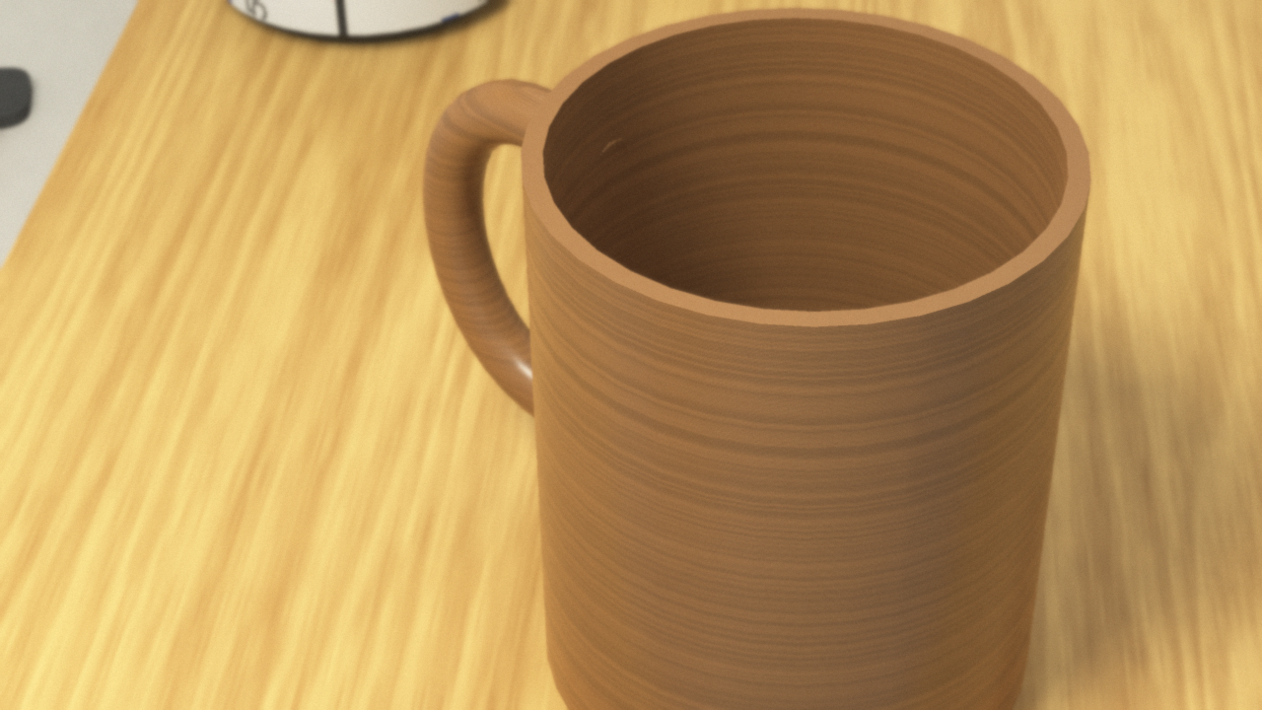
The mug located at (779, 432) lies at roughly 29.3 centimeters from the camera.
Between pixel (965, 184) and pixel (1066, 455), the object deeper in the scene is pixel (1066, 455).
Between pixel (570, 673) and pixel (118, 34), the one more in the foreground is pixel (570, 673).
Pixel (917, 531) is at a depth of 30.7 centimeters.
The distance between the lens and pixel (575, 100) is 32.5 centimeters.
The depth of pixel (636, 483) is 30.8 centimeters.
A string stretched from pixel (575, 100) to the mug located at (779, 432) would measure 6.2 centimeters.
